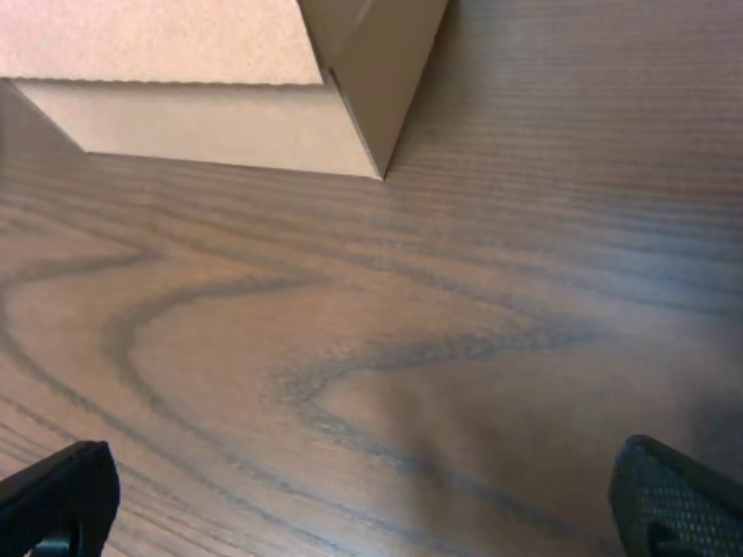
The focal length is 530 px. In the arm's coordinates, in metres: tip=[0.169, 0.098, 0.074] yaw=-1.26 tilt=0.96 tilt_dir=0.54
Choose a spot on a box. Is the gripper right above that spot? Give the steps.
Box: at (262, 80)
Spot straight below the gripper: (440, 518)
Offset right in the picture ≈ -0.040 m
Offset up in the picture ≈ 0.134 m
Picture right, in the arm's axes = (cos(yaw), sin(yaw)) = (cos(-1.26), sin(-1.26)) = (0.306, -0.952)
Picture up, in the arm's axes = (-sin(yaw), cos(yaw)) = (0.952, 0.306)
Move = offset right × picture right + offset up × picture up = -0.040 × (0.306, -0.952) + 0.134 × (0.952, 0.306) = (0.115, 0.079) m
New position = tip + move = (0.169, 0.098) + (0.115, 0.079) = (0.284, 0.177) m
Length of the move = √(0.115² + 0.079²) = 0.140 m
Lined up (within 0.02 m)? 0.140 ≥ 0.02, so no
